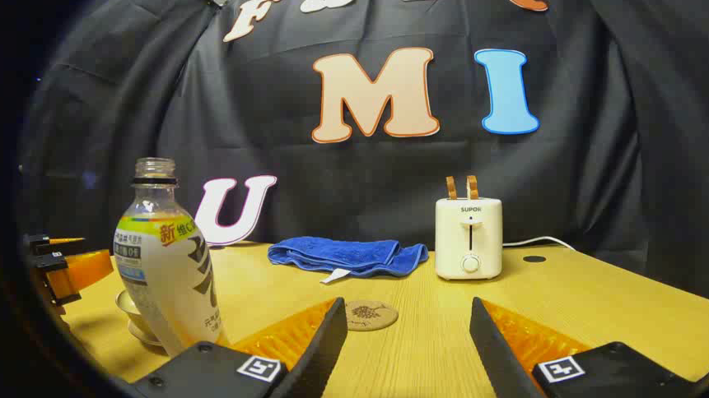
How far is the coaster @ (370, 314) to point (355, 233)?
a) 148 mm
b) 809 mm
c) 459 mm
d) 261 mm
c
Find the depth of point (486, 22).
a) 940 mm
b) 2447 mm
c) 583 mm
d) 1517 mm
c
Determine whether the coaster @ (370, 314) is positioned at a distance of less than 500 mm from the camera.
a) Yes
b) No
a
